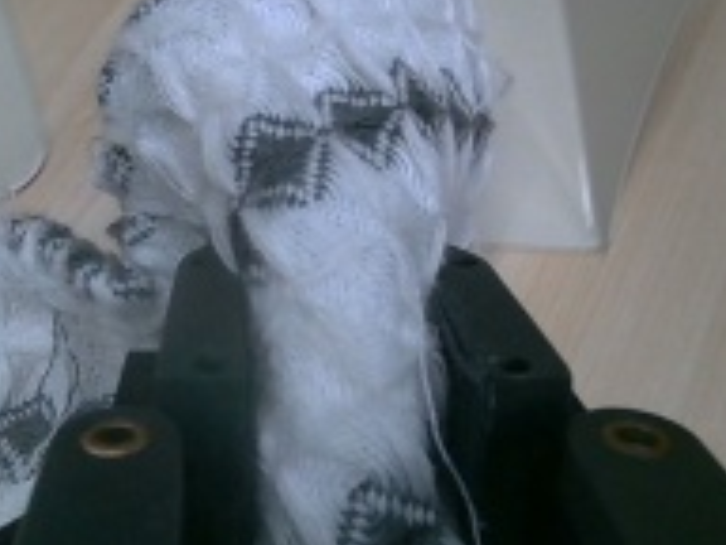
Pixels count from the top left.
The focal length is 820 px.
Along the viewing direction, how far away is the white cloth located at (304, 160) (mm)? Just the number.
91

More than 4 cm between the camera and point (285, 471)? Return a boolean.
True

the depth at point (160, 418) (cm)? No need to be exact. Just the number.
7

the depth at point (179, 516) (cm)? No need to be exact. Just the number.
6

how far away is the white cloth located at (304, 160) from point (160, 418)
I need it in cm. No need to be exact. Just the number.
3

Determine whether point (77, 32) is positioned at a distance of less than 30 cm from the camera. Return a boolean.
True

